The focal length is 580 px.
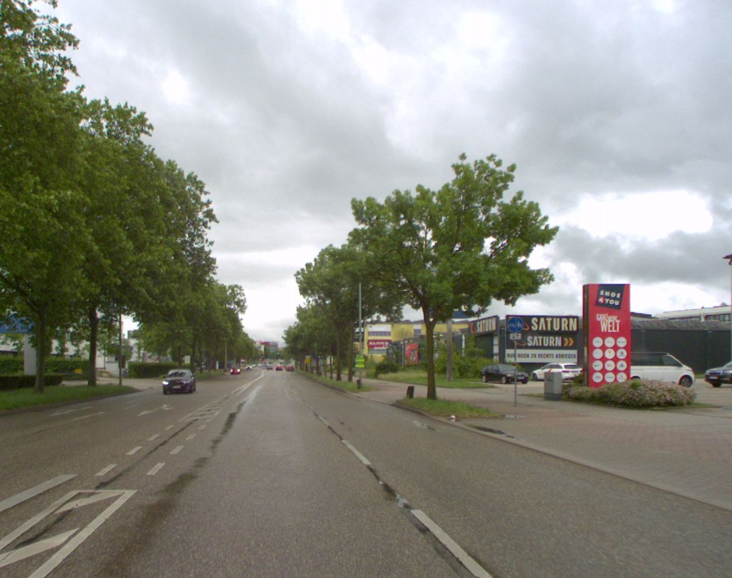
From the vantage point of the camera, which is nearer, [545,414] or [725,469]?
[725,469]

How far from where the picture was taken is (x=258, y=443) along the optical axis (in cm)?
1092

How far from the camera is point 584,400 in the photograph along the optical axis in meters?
22.6

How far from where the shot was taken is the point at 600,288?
2386 centimetres

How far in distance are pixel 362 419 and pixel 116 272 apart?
13.0 m

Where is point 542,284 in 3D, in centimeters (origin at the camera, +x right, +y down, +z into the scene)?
(581, -5, 2161)

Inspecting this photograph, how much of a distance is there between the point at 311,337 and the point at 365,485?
55.6 m

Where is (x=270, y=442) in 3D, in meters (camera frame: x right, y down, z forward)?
(-1.93, 2.99, 11.06)

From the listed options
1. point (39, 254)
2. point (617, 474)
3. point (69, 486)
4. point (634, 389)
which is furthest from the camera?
point (634, 389)

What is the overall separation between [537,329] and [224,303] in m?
35.3

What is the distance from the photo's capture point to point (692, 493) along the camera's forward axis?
7256 mm

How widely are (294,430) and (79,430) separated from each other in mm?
5365

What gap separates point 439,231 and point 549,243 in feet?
11.0

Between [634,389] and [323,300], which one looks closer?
[634,389]

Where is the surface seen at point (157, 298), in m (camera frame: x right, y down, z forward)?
(-10.23, 0.38, 27.02)

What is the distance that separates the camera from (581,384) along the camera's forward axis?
25340 millimetres

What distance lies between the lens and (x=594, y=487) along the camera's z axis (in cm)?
758

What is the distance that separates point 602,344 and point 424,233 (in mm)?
7973

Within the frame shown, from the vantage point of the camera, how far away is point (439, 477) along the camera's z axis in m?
7.88

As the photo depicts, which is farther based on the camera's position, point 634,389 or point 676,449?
point 634,389

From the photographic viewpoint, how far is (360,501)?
6366 millimetres

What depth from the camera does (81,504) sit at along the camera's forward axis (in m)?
5.70

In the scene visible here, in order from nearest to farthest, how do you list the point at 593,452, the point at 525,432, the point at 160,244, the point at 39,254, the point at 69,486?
the point at 69,486
the point at 593,452
the point at 525,432
the point at 39,254
the point at 160,244
